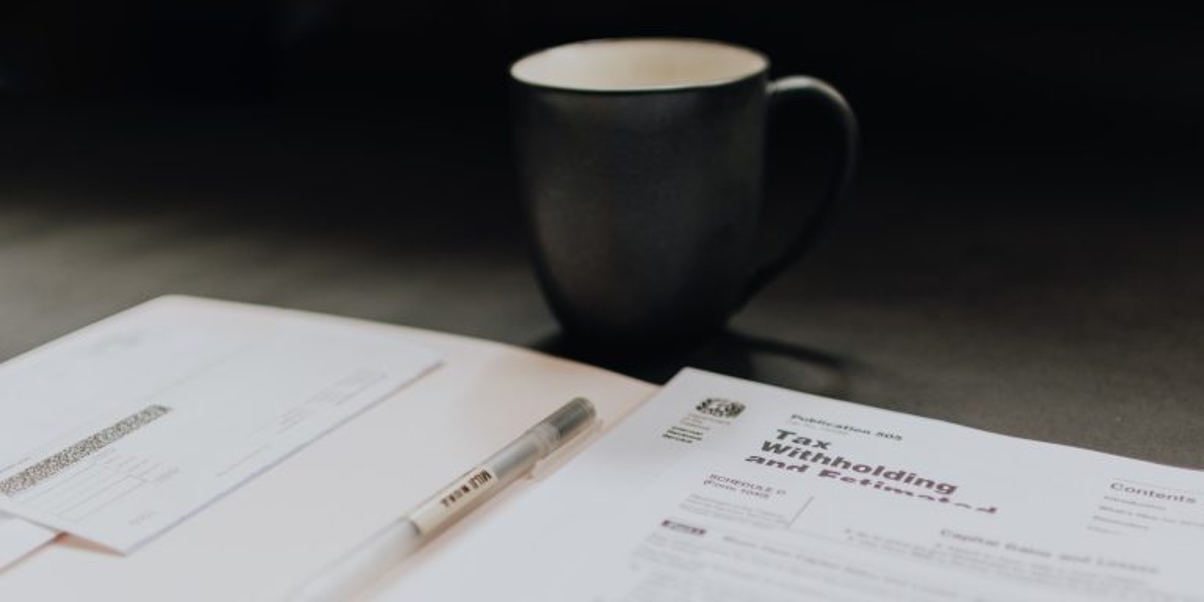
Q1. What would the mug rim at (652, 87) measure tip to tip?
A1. 3 in

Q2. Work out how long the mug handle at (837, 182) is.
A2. 3 in

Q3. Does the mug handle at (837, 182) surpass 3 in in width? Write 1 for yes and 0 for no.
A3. 0

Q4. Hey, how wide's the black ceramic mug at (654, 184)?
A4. 4 in

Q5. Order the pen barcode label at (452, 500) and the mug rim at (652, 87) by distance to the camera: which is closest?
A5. the pen barcode label

